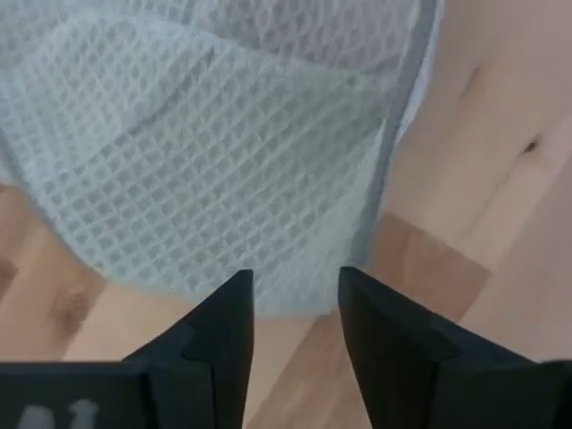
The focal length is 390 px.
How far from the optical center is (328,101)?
0.511 feet

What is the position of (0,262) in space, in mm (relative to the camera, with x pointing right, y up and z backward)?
(-145, -25, -185)

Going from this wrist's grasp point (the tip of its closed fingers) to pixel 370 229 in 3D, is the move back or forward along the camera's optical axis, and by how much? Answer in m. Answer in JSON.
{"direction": "forward", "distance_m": 0.049}

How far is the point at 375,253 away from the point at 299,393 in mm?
67

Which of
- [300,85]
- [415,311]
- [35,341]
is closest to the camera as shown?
[415,311]

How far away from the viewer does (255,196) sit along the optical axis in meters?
0.162

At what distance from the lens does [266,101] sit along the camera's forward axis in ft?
0.515

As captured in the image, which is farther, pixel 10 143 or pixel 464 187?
pixel 10 143

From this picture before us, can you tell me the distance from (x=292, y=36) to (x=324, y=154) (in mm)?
50

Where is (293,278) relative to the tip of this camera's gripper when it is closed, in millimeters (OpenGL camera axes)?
(1, -6, -52)

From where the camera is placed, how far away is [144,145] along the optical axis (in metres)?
0.166

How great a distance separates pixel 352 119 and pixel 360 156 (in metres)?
0.015

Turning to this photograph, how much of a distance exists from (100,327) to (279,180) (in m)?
0.109

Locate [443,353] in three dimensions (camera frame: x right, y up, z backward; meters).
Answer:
(0.025, -0.022, -0.062)

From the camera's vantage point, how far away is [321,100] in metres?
0.156

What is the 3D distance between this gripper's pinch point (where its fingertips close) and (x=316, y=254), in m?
0.052

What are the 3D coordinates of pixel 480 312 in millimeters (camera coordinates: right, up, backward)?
(75, -38, -155)

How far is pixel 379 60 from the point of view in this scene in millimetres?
157

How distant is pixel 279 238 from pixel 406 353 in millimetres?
98

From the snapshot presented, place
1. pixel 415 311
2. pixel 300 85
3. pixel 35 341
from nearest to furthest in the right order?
pixel 415 311
pixel 300 85
pixel 35 341

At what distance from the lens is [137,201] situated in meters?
0.168

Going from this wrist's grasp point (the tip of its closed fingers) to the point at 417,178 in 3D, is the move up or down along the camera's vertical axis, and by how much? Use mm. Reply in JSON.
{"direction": "up", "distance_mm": 35}

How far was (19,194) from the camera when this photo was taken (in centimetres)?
18.5

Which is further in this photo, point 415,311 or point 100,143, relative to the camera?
point 100,143

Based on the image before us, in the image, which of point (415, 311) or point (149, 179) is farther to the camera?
point (149, 179)

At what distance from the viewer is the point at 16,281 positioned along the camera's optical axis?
0.183 metres
